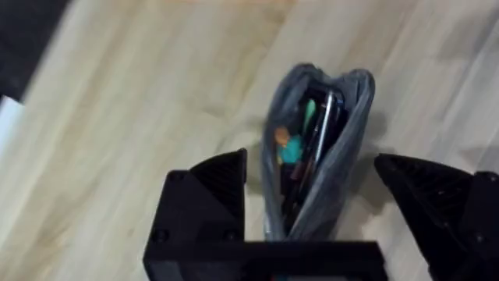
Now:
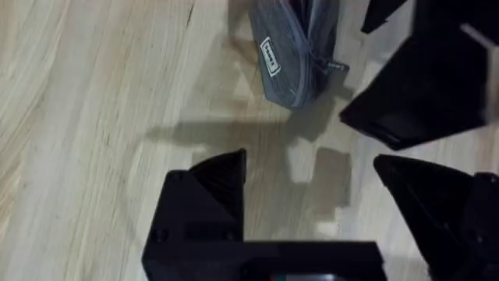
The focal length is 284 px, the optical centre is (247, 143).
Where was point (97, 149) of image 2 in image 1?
[119, 238]
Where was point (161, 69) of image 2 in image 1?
hidden
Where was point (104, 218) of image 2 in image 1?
out of view
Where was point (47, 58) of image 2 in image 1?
[107, 154]
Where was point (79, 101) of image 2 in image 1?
[119, 195]
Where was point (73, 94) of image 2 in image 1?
[116, 189]
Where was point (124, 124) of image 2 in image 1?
[144, 225]
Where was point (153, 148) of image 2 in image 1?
hidden
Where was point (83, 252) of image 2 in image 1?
out of view
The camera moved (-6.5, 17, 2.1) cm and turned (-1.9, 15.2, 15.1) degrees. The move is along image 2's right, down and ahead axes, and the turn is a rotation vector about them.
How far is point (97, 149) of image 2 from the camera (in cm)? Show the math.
Same point in image 1: (119, 238)
Lens distortion: small
Without the rotation = (119, 238) rotated by (1.9, -15.2, -15.1) degrees = (52, 287)
Disparity in y = 287 - 149 = 138 px
Pixels from centre = 287 - 143 = 144 px
Depth = (focal length * move down - pixels from centre * move ahead) / disparity = (284 * 17 - 144 * 2.1) / 138 = (4828 - 302.4) / 138 = 4525.6 / 138 = 32.8 cm
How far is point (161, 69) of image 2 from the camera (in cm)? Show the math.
Same point in image 1: hidden, so can't triangulate
Estimated depth ~ 33.8 cm
